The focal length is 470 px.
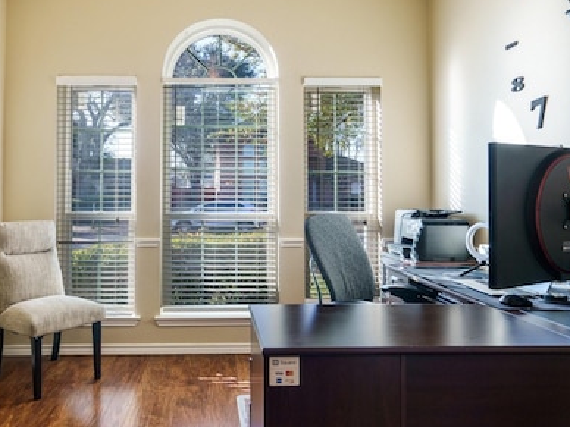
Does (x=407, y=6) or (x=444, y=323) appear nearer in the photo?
(x=444, y=323)

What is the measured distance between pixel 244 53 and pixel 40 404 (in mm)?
2850

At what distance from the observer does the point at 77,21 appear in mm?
3368

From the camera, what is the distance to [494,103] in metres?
3.03

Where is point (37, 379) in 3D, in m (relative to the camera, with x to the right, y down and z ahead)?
(-1.48, 0.99, 2.67)

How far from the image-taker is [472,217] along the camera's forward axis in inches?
128

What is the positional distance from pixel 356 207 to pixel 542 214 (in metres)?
2.37

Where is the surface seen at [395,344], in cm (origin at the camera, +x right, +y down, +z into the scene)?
(28, 33, 125)

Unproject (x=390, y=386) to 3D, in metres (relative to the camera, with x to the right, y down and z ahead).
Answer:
(0.25, 0.43, 1.21)

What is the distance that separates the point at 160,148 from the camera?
137 inches

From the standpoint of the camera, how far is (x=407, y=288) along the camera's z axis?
2.60 meters

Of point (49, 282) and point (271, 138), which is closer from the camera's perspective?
point (49, 282)

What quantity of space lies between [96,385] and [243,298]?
1251 millimetres

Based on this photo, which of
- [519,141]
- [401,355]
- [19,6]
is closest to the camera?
[401,355]

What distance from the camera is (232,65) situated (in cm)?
367

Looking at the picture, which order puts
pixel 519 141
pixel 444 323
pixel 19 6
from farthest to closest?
1. pixel 19 6
2. pixel 519 141
3. pixel 444 323

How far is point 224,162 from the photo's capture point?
3.62 meters

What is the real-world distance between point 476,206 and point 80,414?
2744mm

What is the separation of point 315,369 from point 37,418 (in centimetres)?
207

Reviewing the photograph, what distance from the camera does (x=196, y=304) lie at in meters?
3.64

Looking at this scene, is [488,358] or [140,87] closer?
[488,358]

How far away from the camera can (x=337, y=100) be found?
374cm

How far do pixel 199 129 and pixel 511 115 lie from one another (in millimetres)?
2097
